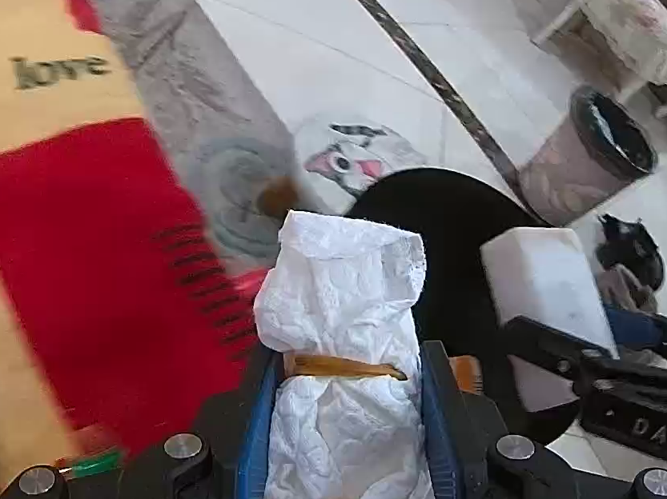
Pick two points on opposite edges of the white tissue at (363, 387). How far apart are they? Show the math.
True size ≈ 3.0 cm
Edges: (279, 389), (418, 386)
Size in pixels = √((418 − 279)² + (389 − 386)²) = 139 px
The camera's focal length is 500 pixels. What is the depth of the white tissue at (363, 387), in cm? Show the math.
Distance from the camera = focal length × true size ÷ size in pixels = 500 × 3.0 ÷ 139 = 10.8 cm
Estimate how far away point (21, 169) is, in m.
0.19
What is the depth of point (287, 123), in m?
0.97
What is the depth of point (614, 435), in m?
0.15
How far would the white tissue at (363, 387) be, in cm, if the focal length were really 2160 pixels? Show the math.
Distance from the camera = focal length × true size ÷ size in pixels = 2160 × 3.0 ÷ 139 = 46.6 cm
